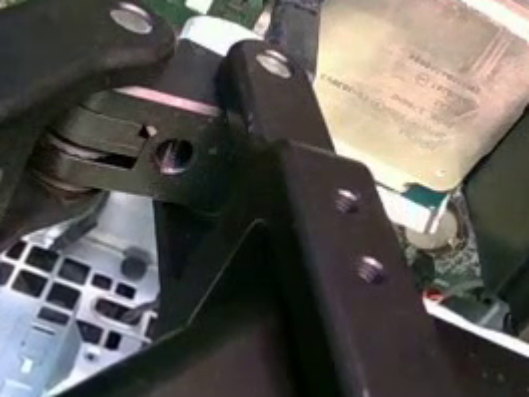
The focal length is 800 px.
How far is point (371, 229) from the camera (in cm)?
8.5
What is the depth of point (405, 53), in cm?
14.4
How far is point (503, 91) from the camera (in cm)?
14.7
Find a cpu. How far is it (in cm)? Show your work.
Location: (441, 49)
Edge pixels: (319, 15), (508, 129)
Apparent span = √((508 − 319)² + (129 − 15)²) = 221 px
Physical span ≈ 4.1 cm
Depth = focal length × physical span ÷ apparent span = 800 × 4.1 ÷ 221 = 14.8 cm
